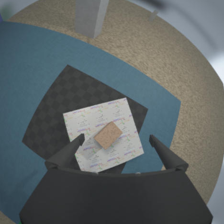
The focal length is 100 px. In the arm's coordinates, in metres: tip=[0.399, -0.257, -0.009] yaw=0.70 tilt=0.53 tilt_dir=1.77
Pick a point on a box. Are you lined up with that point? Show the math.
Box: pixel (107, 135)
Where the gripper would land: (106, 136)
Offset right in the image ~ 0.002 m
Offset up in the image ~ 0.002 m
Image right, in the arm's axes = (cos(yaw), sin(yaw)) = (cos(0.70), sin(0.70)) = (0.765, 0.644)
Image up, in the arm's axes = (-sin(yaw), cos(yaw)) = (-0.644, 0.765)
Move = offset right * image right + offset up * image up = 0.002 * (0.765, 0.644) + 0.002 * (-0.644, 0.765) = (0.000, 0.003) m
Target = tip + move = (0.399, -0.257) + (0.000, 0.003) = (0.399, -0.254) m
Distance to move = sqrt(0.000**2 + 0.003**2) = 0.003 m
Lined up (within 0.02 m)? 0.003 < 0.02, so yes
